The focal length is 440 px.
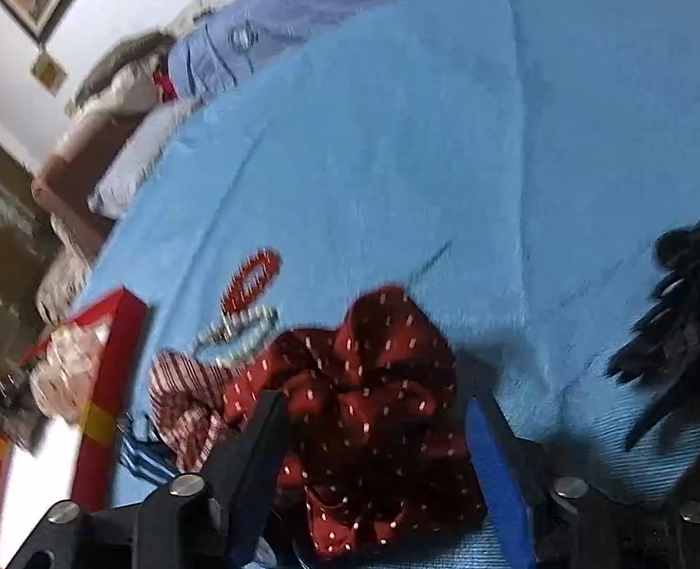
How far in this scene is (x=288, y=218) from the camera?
0.308m

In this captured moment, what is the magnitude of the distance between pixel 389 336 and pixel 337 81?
0.363 meters

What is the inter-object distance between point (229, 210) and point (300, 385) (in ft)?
0.919

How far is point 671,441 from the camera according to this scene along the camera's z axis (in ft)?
0.338

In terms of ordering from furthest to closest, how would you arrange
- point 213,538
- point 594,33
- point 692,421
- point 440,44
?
1. point 440,44
2. point 594,33
3. point 692,421
4. point 213,538

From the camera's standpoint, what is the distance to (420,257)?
21.3 centimetres

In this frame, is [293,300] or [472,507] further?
[293,300]

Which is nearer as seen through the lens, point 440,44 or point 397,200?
point 397,200

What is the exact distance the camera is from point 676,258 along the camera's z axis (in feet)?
0.342

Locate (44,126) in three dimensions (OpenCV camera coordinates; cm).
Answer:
(-238.3, -121.2, 260.3)

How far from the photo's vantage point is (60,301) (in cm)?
246.1

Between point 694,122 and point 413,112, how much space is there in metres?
0.195

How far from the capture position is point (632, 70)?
198 millimetres

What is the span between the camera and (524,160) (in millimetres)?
209

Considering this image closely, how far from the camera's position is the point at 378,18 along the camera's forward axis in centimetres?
49.1

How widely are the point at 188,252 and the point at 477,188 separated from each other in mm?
269

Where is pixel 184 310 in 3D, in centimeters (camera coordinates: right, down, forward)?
(-13.0, 2.0, 32.5)

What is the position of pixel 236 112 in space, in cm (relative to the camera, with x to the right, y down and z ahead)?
(-16.2, -24.1, 56.8)

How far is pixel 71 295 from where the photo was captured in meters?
2.314

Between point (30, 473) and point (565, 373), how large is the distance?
18.90 inches

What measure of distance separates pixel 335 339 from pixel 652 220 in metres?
0.137

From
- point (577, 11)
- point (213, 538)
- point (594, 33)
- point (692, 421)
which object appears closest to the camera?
point (213, 538)

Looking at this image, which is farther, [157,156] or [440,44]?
[157,156]
